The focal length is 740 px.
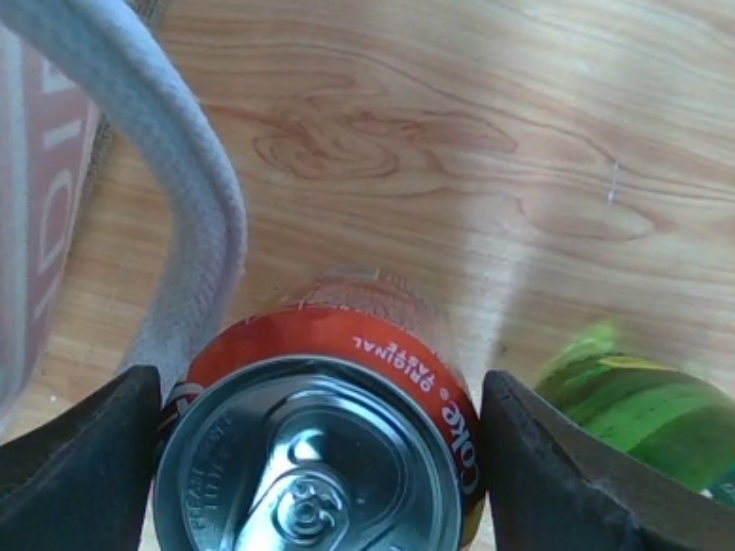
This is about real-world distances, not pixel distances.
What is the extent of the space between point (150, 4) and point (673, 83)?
0.538ft

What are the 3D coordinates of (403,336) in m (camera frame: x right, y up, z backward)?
(0.006, -0.011, -0.132)

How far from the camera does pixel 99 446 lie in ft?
0.351

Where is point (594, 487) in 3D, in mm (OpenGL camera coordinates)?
(27, -25, -86)

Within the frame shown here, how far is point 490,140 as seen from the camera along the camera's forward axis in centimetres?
23.4

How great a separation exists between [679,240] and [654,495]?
17.1cm

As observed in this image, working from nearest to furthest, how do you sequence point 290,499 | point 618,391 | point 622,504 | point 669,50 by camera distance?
point 622,504 < point 290,499 < point 618,391 < point 669,50

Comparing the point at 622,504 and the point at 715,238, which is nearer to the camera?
the point at 622,504

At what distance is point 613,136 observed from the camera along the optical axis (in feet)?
0.764

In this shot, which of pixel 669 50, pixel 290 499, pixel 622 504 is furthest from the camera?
pixel 669 50

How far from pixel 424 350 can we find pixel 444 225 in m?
0.112

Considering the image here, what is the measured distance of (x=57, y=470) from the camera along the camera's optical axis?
9.2 centimetres

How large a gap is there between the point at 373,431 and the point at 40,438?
0.051m

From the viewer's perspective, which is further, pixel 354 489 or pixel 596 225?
pixel 596 225

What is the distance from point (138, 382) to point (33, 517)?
0.049 meters

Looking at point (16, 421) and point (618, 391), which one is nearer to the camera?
point (618, 391)

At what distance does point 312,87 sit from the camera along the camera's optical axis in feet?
0.762

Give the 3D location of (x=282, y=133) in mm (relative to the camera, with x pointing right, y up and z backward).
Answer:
(-27, 45, -235)

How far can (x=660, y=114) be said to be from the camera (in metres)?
0.232

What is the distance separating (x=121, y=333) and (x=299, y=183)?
79mm

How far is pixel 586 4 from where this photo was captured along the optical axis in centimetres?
22.7

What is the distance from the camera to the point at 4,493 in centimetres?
8.4

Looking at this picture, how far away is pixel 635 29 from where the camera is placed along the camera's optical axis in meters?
0.227
